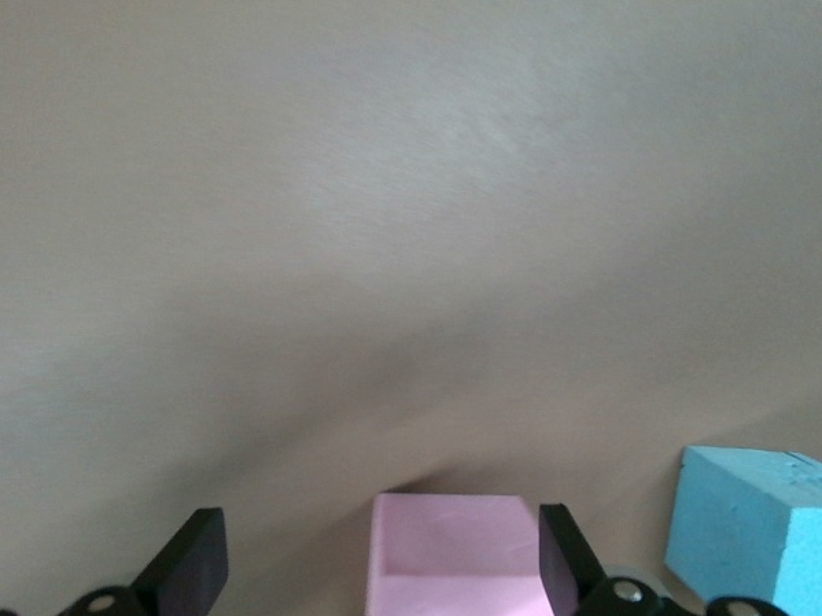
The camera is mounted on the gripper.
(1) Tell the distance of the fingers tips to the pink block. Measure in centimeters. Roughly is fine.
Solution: 4 cm.
